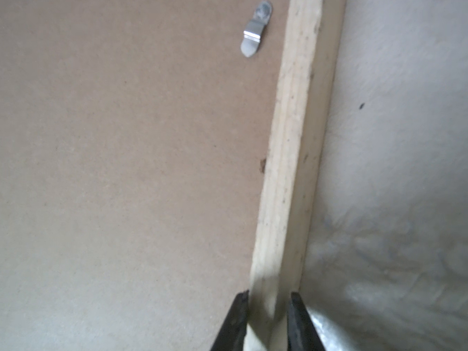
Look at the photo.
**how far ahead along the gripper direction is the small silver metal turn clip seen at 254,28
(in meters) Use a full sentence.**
Along the tool axis, the small silver metal turn clip seen at 254,28 sits beyond the tool tip by 0.063 meters.

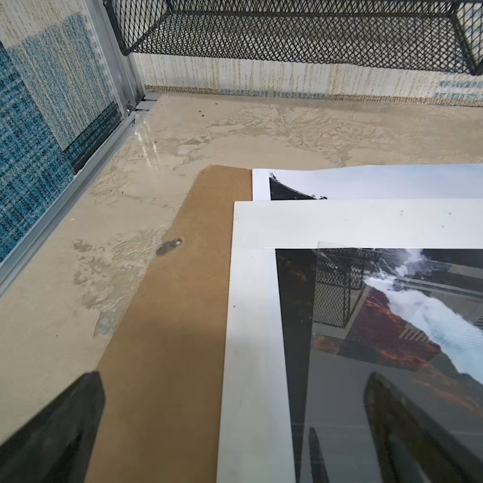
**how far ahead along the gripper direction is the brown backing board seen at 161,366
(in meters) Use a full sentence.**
Along the tool axis, the brown backing board seen at 161,366 sits beyond the tool tip by 0.053 meters.

